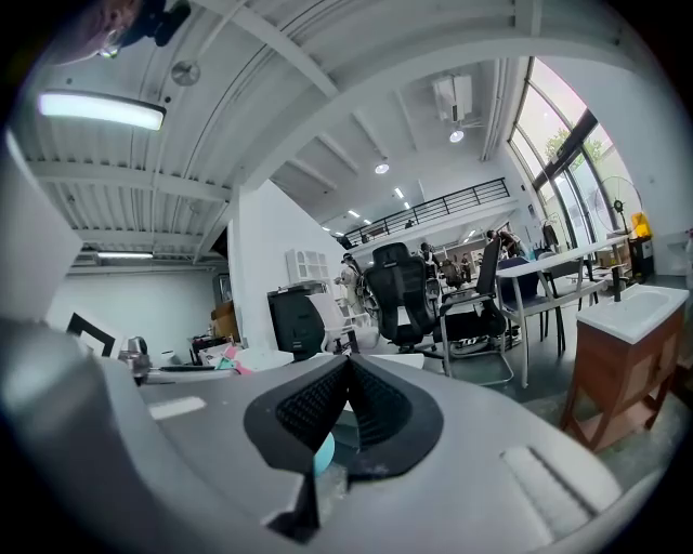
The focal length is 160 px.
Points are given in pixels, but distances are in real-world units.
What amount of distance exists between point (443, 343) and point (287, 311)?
4.630 feet

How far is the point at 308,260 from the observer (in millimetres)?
3343

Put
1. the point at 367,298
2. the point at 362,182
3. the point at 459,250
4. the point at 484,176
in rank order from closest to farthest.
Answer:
1. the point at 367,298
2. the point at 484,176
3. the point at 459,250
4. the point at 362,182

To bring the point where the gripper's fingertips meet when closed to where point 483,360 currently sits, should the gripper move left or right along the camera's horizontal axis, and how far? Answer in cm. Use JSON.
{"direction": "right", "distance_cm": 112.3}

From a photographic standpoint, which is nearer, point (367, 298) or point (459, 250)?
point (367, 298)

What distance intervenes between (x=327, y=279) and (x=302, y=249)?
0.901 metres

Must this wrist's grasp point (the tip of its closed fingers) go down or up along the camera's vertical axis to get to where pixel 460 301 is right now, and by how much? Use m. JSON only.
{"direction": "down", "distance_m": 0.109}

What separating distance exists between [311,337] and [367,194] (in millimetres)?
6017

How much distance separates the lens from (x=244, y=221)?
157.5 centimetres

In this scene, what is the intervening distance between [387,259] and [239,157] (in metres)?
2.001

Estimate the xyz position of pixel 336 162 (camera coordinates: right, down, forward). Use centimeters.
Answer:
(-49.4, -416.1, 540.2)

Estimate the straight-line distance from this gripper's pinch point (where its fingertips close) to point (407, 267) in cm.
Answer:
119.9

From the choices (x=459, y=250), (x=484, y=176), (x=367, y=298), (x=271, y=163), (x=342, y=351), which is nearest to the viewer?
(x=342, y=351)

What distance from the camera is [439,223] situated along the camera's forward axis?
483.2 cm

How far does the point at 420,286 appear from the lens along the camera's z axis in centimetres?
122.1

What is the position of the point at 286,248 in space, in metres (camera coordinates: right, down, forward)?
(-1.270, -0.519, 3.147)

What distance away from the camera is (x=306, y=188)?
6.352 meters

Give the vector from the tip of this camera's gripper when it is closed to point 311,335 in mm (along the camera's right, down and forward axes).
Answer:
(-361, 546, 1389)

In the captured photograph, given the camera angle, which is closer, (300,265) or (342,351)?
(342,351)

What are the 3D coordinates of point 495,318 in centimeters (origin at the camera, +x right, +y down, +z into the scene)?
(89.5, 27.5, 78.6)

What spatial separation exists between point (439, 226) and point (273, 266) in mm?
4977

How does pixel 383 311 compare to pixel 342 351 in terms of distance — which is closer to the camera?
pixel 342 351

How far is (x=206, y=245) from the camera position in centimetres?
275.5

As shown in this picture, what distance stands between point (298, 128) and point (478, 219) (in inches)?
215.59

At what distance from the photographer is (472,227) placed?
4689 mm

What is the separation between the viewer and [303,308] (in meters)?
1.539

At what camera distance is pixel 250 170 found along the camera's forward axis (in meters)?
1.473
